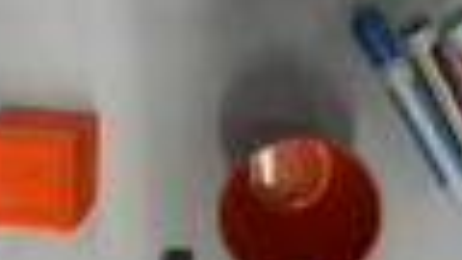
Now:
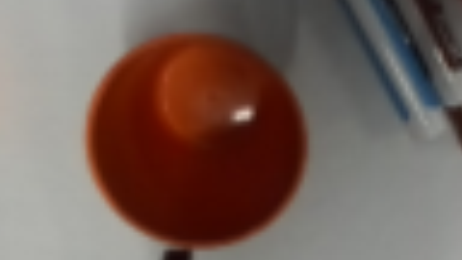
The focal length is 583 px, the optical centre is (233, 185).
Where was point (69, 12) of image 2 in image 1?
[178, 106]
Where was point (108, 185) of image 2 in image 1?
[230, 245]
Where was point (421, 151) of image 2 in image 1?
[457, 213]
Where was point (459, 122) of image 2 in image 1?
out of view
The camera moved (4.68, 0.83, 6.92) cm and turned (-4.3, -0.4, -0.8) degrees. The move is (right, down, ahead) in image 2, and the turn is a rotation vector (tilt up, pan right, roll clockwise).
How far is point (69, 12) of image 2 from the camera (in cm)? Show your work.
In image 1: (178, 106)
Lens distortion: small
With the camera's turn undone = (178, 106) rotated by (4.3, 0.4, 0.8) degrees = (183, 60)
Shift in x = 183 − 69 = 114 px
Pixels from centre = 183 − 233 = -50 px
Depth = (focal length × move right − pixels from centre × move ahead) ÷ shift = (583 × 4.68 − (-50) × 6.92) ÷ 114 = (2728.44 − (-346)) ÷ 114 = 3074.44 ÷ 114 = 27.0 cm
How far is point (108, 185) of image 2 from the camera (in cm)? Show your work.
In image 1: (230, 245)
Lens distortion: small
With the camera's turn undone = (230, 245) rotated by (4.3, 0.4, 0.8) degrees = (234, 201)
Shift in x = 234 − 108 = 126 px
Pixels from centre = 234 − 233 = 1 px
Depth = (focal length × move right − pixels from centre × move ahead) ÷ shift = (583 × 4.68 − 1 × 6.92) ÷ 126 = (2728.44 − 6.92) ÷ 126 = 2721.52 ÷ 126 = 21.6 cm
